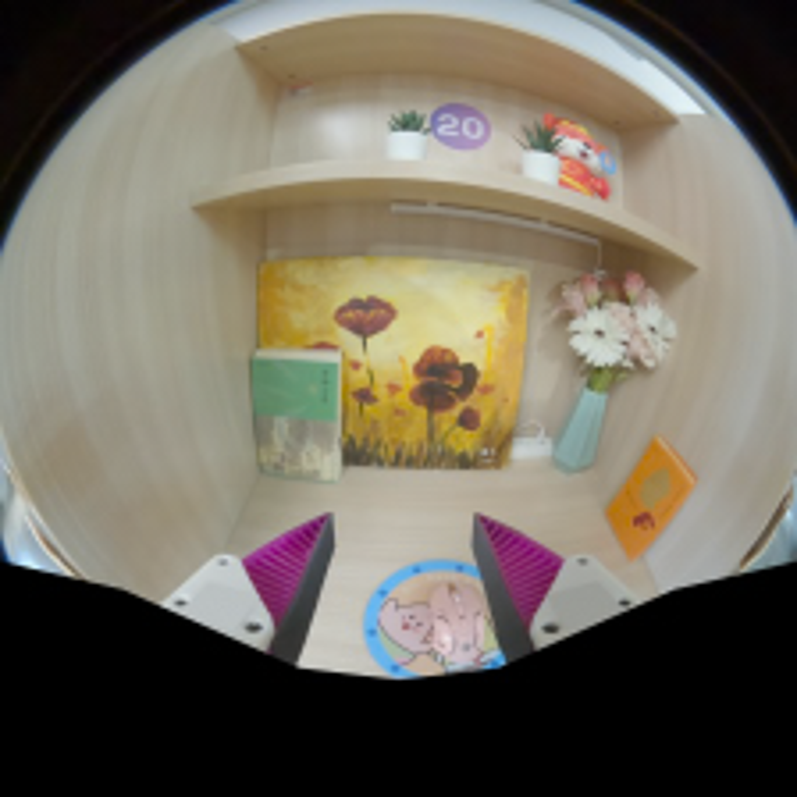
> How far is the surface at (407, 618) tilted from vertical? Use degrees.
90°
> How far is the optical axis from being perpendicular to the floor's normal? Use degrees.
29°
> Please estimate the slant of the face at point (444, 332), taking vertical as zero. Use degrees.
12°
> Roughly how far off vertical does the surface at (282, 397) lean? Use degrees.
14°
